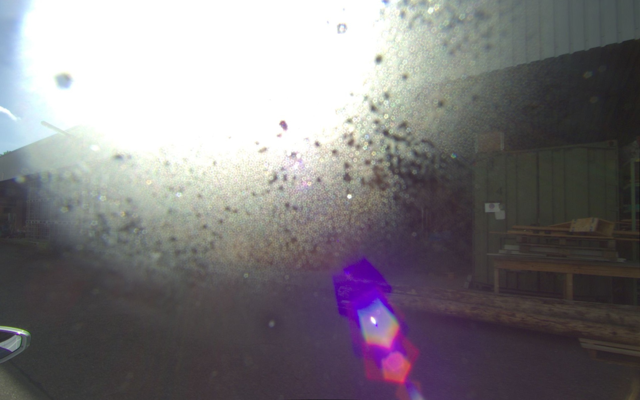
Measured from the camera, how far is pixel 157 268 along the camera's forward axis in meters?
9.69

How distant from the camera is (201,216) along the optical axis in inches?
1293

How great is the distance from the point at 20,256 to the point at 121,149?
5538mm

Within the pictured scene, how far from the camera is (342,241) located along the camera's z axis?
8.77 m

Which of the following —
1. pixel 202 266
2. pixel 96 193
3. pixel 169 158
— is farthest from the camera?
pixel 169 158

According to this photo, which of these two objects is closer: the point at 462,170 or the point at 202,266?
the point at 202,266

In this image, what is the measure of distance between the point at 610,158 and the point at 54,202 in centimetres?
2180

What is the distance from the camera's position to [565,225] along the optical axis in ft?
20.8

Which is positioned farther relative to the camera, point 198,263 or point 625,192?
point 198,263

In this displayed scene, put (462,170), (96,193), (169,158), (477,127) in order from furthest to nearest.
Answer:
(169,158) > (462,170) > (96,193) > (477,127)

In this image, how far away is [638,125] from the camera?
1060 cm

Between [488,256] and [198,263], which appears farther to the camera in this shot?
[198,263]

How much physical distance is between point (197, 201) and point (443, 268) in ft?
97.6

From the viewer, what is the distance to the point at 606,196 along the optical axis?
5997mm

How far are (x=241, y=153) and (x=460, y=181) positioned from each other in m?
12.6

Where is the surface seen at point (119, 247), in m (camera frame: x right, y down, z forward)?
(-8.94, 1.78, 14.56)

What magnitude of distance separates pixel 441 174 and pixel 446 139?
232 inches

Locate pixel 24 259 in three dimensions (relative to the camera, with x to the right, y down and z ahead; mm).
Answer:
(-10393, 1814, 11482)

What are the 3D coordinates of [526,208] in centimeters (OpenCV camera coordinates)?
(421, 6, 669)

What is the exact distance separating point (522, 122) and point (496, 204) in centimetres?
616

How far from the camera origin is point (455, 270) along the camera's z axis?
8.57m

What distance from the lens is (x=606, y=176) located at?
6.00m

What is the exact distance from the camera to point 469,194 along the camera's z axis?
18.9 metres
